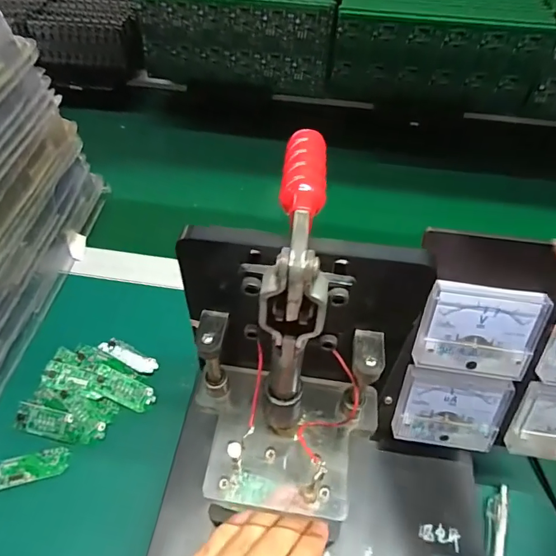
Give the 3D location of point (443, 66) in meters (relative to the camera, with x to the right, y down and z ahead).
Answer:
(0.247, -0.318, 0.645)

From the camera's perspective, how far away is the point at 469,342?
273mm

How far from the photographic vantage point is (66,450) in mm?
373

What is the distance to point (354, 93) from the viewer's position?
705 mm

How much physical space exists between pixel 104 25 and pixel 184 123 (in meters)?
0.202

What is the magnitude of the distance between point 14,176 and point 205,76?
0.417m

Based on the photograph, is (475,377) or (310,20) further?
(310,20)

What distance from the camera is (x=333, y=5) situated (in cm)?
61.4

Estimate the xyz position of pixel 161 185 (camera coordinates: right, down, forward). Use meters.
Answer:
(-0.203, -0.163, 0.749)

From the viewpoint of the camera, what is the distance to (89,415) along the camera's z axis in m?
0.385

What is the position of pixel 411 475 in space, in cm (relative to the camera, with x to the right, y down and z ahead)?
(12.2, 18.1, 41.4)

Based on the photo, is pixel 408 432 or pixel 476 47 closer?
pixel 408 432

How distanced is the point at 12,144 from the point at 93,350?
0.672 feet

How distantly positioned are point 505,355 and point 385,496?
0.226 metres

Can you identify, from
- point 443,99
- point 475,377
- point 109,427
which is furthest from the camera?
point 443,99

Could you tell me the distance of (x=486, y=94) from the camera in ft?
2.207

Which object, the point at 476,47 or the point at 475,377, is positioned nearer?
the point at 475,377

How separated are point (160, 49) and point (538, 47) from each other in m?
0.571

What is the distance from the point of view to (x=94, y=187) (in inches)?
21.60

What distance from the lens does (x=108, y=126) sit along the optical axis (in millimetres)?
690

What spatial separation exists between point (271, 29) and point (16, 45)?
0.392 meters

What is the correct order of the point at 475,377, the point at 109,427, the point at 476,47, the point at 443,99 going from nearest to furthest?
1. the point at 475,377
2. the point at 109,427
3. the point at 476,47
4. the point at 443,99

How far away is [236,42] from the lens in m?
0.667
